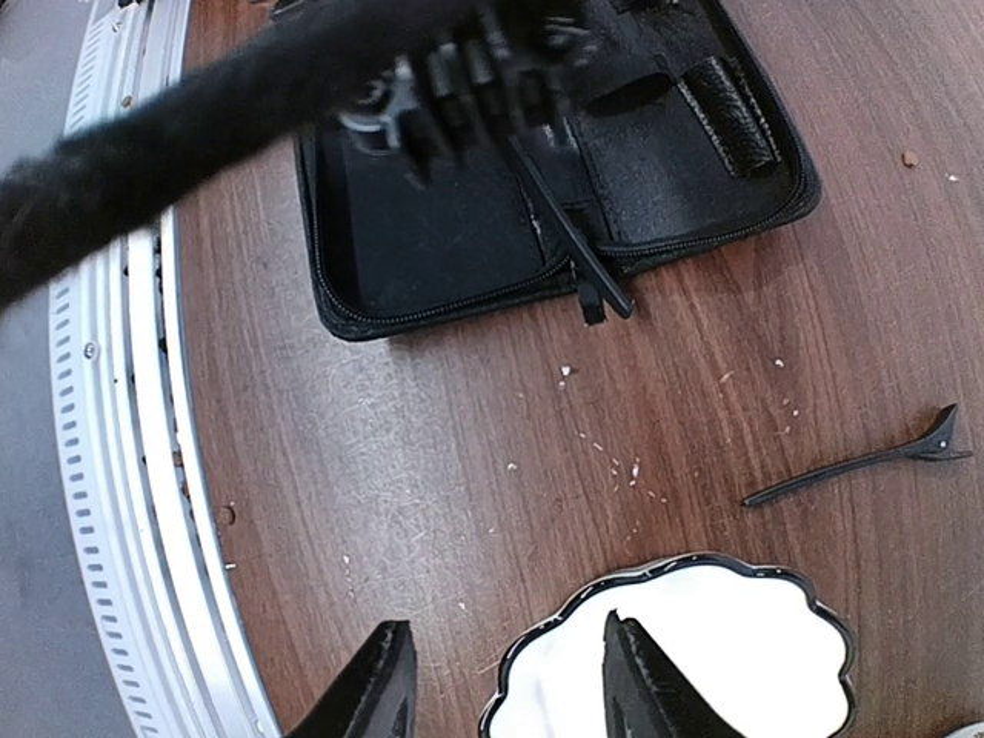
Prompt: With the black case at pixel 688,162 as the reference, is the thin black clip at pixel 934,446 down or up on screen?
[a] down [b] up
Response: a

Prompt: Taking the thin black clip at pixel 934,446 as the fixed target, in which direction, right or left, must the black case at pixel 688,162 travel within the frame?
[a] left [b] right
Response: b

